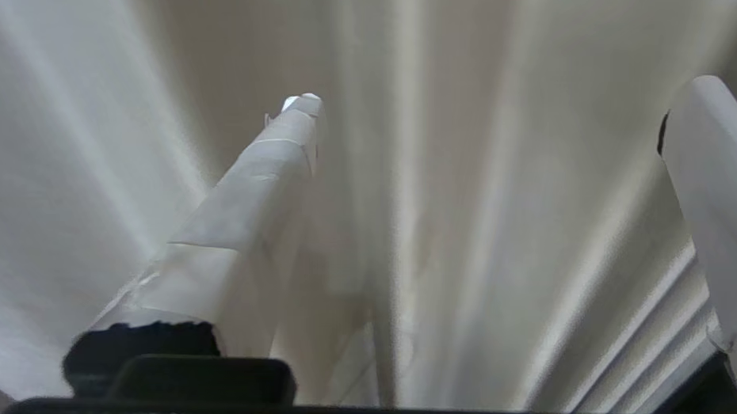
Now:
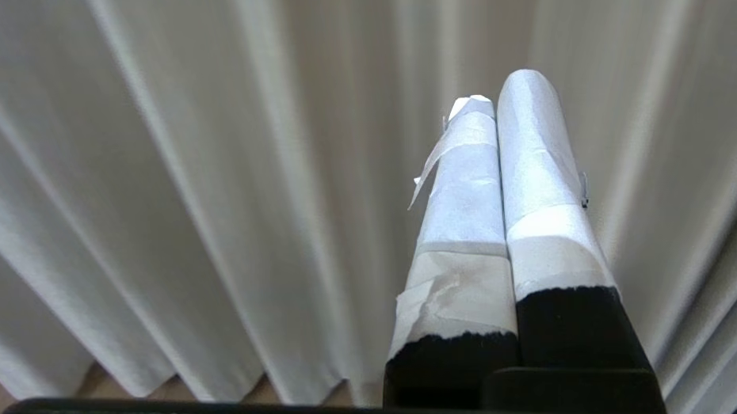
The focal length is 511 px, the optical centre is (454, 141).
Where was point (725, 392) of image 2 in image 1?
out of view
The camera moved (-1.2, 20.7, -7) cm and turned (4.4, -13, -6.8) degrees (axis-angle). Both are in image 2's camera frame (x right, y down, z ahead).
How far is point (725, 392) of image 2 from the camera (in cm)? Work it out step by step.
Match in image 1: out of view, so can't triangulate
Depth: about 84.2 cm
